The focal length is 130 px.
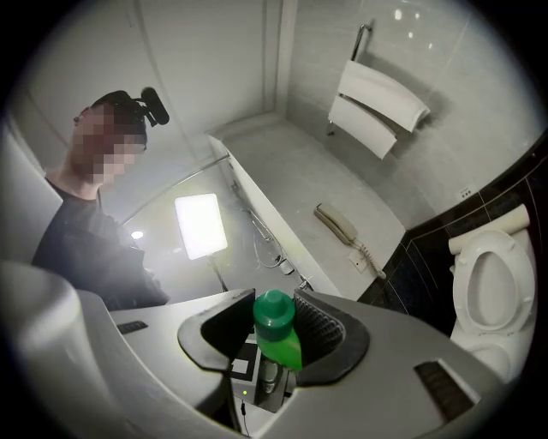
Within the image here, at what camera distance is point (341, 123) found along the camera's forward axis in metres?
0.531

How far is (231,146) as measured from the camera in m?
0.765

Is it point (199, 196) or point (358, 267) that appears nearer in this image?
point (358, 267)

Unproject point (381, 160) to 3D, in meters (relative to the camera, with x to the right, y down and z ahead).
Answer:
(0.550, -0.313, 0.530)

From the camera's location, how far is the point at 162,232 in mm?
1108

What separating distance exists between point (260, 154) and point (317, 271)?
0.716 m

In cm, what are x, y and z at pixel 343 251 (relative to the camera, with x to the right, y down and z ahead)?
(29.8, 13.6, 52.3)

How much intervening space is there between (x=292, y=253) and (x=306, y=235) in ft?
0.829

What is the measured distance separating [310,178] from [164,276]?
1.533 meters

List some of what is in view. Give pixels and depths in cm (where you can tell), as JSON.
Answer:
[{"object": "toilet", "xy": [488, 284]}, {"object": "darker green cap", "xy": [274, 311], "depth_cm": 8.9}]

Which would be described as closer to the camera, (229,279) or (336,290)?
(336,290)

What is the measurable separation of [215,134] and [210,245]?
0.785 m

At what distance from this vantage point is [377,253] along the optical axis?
1.713 feet

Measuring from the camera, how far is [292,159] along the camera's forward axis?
0.725m

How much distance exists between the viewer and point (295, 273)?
966 millimetres

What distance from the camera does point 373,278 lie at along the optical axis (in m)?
0.477

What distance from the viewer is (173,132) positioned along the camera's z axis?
0.594 meters
